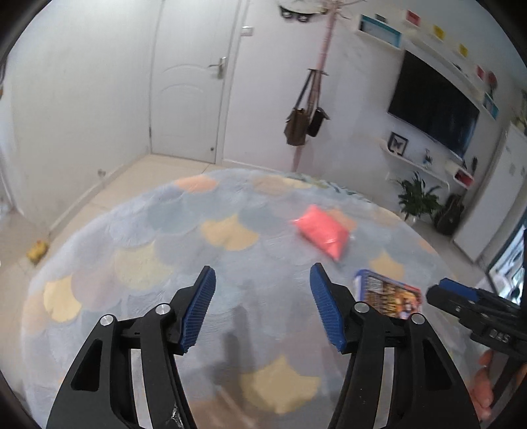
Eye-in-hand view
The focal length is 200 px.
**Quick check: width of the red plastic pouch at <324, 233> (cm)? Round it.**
6 centimetres

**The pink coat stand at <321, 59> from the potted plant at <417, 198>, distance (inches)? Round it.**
54 inches

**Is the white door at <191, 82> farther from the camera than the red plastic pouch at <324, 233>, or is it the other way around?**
the white door

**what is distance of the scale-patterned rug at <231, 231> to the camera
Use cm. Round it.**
22 centimetres

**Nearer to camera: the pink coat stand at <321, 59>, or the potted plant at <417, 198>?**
the pink coat stand

